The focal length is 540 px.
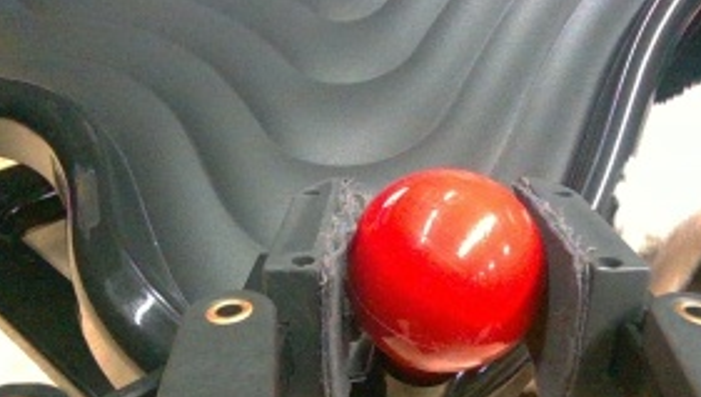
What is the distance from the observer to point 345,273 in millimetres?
83

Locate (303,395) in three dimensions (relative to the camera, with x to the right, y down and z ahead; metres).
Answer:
(-0.007, 0.028, 0.076)

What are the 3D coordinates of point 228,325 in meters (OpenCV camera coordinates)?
(-0.015, 0.016, 0.070)

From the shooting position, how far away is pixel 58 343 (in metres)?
0.230

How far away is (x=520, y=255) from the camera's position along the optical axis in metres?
0.072

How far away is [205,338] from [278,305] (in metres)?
0.011

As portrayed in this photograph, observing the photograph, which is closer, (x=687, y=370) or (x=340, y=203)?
(x=687, y=370)

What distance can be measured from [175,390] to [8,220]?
0.273 m

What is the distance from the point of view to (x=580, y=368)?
0.069m

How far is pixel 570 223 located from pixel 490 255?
0.043ft

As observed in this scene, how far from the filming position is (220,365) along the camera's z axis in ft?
0.206

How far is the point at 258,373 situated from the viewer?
0.061 m

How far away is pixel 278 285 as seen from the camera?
0.241ft

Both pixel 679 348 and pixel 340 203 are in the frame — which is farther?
pixel 340 203

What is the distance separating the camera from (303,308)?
0.241 feet

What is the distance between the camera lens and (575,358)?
0.226 feet

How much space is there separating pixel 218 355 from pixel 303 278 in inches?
0.58

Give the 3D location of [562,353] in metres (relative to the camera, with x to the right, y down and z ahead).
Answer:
(0.029, 0.021, 0.071)
